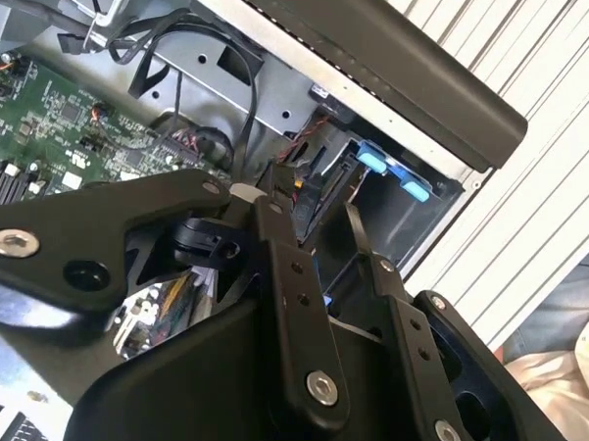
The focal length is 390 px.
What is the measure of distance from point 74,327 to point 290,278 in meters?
0.042

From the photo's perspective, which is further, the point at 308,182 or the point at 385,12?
the point at 308,182

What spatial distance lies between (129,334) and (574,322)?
2.395 ft

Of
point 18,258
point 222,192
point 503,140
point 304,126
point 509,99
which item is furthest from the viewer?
point 509,99

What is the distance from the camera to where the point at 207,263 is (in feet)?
0.343

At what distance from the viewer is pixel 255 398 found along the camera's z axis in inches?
2.58

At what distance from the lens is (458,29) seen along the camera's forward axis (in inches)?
13.31

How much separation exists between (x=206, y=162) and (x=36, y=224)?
274 mm

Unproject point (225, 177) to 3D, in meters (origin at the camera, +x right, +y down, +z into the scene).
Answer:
(-0.060, -0.038, 0.342)

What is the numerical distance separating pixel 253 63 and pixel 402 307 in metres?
0.187

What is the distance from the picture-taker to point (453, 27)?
1.107ft

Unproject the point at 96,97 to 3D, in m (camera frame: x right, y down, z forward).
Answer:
(-0.159, -0.099, 0.309)

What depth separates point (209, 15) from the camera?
20.9cm

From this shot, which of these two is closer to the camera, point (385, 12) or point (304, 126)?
point (385, 12)

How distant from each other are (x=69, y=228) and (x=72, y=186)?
29.9 cm

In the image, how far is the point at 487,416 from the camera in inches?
3.57

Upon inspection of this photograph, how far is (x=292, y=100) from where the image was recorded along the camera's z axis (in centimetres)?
24.7

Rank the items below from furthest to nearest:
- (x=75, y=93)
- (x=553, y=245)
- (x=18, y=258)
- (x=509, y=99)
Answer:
(x=553, y=245) → (x=509, y=99) → (x=75, y=93) → (x=18, y=258)

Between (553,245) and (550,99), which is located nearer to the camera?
(550,99)

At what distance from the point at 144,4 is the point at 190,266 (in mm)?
176

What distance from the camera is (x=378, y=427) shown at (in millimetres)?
71

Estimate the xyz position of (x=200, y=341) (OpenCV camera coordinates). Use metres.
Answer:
(-0.017, 0.022, 0.070)

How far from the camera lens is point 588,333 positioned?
2.158 feet
